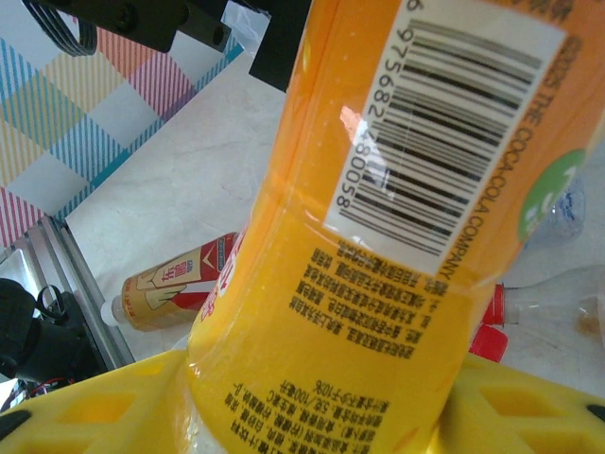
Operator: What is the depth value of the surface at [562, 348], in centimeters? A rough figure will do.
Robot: 27 centimeters.
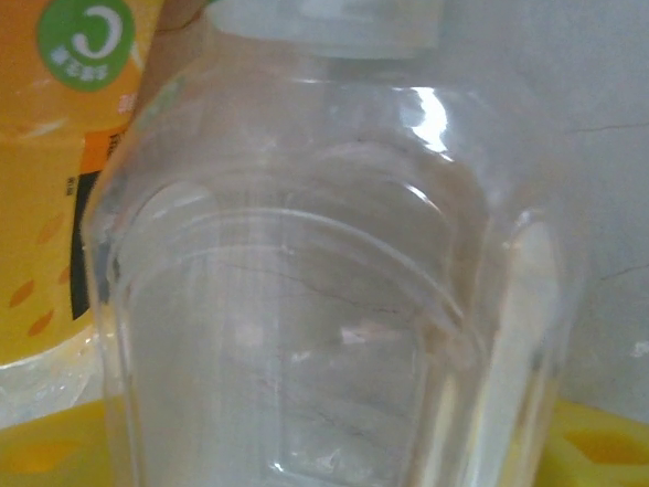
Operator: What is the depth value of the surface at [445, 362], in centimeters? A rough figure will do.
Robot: 10 centimeters.
